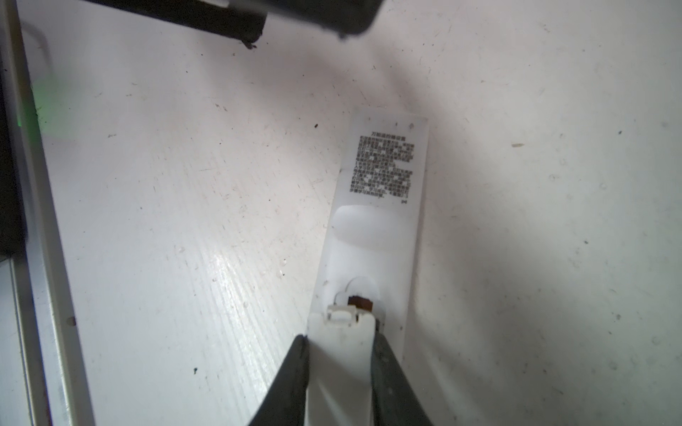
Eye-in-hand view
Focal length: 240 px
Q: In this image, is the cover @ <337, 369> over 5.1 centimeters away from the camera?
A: yep
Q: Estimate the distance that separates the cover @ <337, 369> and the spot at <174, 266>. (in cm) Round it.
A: 11
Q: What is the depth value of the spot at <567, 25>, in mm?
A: 183
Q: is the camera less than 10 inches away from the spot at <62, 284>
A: yep
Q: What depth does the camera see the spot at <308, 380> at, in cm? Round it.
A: 9
